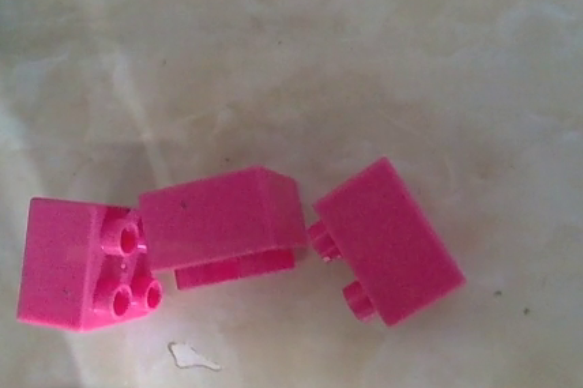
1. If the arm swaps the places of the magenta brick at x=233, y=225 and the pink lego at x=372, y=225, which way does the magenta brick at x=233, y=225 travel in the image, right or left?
right
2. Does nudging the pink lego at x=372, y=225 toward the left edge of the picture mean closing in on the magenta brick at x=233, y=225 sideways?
yes
